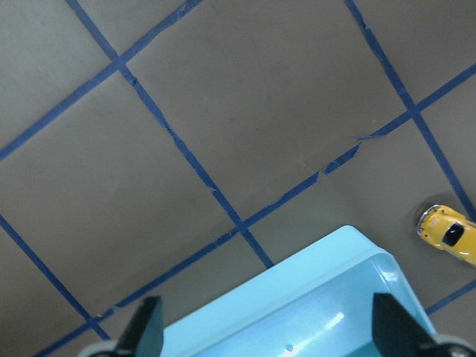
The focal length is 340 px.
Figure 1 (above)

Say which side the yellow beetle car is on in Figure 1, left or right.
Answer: Right.
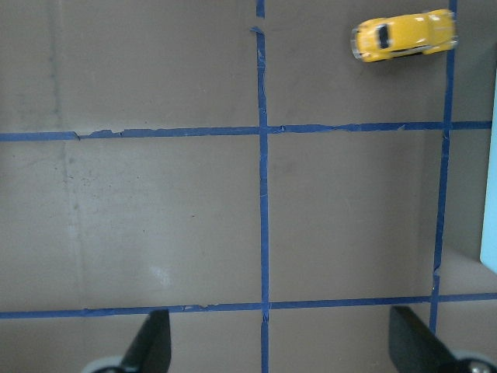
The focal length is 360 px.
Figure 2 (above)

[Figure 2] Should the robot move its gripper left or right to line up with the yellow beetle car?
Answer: Right.
